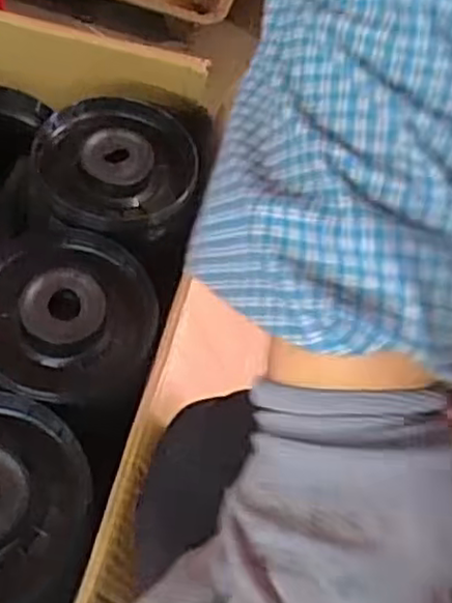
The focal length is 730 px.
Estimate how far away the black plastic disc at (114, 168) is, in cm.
62.7
